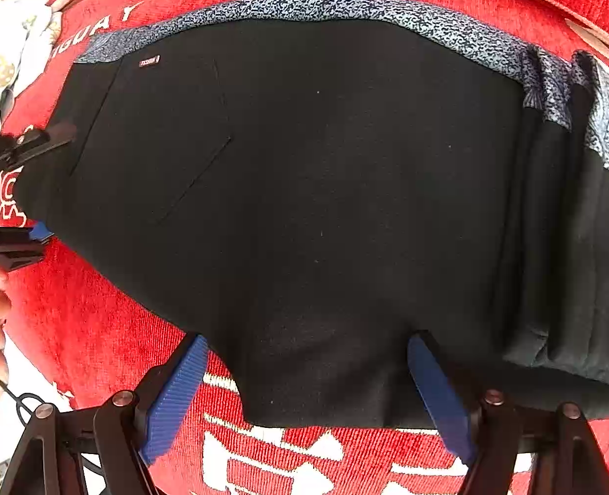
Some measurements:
Operator: How far is the point at (303, 285) from me, looking through this camera (m)? Number only.
Robot: 0.117
Operator: How far is the point at (404, 161) from me, looking through this camera (m)? Number only.
Robot: 0.111
Operator: How far is the point at (115, 38) from me, looking through this camera (m)? Number only.
Robot: 0.182
Operator: How far is the point at (69, 113) from me, looking through this camera (m)? Number only.
Robot: 0.184
Operator: How far is the point at (298, 265) from me, looking through this camera (m)? Number only.
Robot: 0.119
Operator: How far is the point at (173, 231) from me, looking through this camera (m)? Number only.
Robot: 0.139
